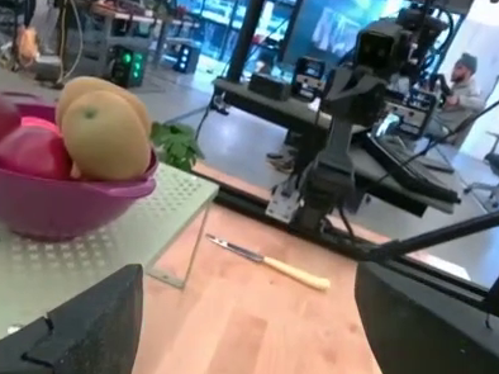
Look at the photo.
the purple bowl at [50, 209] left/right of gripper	Left.
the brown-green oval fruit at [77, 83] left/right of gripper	Left.
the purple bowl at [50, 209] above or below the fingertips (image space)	Above.
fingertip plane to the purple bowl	5.3 inches.
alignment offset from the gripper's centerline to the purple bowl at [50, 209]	4.2 inches to the left / 1.3 inches down.
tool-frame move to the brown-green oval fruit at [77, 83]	4.2 inches to the left / 1.5 inches up / 8.4 inches forward.
